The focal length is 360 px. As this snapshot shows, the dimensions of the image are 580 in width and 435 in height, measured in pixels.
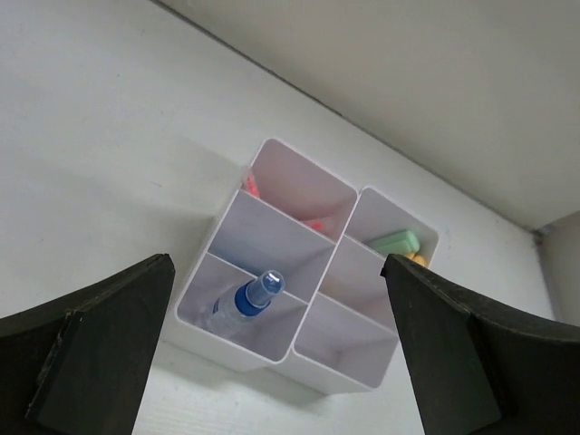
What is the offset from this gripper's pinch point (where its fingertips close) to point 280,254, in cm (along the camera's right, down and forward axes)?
(-0.5, 1.3, 17.5)

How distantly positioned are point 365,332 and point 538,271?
0.55m

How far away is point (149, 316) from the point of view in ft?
0.42

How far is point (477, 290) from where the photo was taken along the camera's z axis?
55.5 cm

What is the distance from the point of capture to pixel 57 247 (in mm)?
294

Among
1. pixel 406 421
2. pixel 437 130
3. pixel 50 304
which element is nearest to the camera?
pixel 50 304

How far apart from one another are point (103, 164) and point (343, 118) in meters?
0.40

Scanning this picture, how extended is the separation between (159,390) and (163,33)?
43.4cm

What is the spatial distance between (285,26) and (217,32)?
0.349 feet

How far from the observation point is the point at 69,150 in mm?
335

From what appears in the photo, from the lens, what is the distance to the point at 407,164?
618 mm

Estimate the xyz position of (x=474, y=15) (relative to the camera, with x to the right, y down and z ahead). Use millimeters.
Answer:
(231, -263, 446)

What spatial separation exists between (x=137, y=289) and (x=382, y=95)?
1.752 ft

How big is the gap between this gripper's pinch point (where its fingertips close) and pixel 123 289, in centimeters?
6.2

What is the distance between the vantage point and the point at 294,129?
1.674 feet

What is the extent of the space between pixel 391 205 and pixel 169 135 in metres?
0.26

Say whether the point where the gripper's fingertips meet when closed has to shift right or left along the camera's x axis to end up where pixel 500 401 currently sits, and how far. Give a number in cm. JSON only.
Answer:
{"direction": "right", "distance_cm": 4.7}

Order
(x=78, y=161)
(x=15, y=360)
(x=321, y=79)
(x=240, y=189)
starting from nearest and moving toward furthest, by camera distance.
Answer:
(x=15, y=360), (x=240, y=189), (x=78, y=161), (x=321, y=79)

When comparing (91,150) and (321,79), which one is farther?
(321,79)

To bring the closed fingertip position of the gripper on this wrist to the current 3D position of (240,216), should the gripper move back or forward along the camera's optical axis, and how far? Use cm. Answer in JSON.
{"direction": "forward", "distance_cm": 14.6}

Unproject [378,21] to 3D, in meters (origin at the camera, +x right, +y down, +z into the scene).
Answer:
(0.115, -0.270, 0.472)

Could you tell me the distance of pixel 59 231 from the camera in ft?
0.98

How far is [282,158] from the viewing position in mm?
297

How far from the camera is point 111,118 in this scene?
0.37m

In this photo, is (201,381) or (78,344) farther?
(201,381)

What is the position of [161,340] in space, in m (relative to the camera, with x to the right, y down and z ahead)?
(-0.112, 0.101, 0.302)

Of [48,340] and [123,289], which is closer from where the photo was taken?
[48,340]
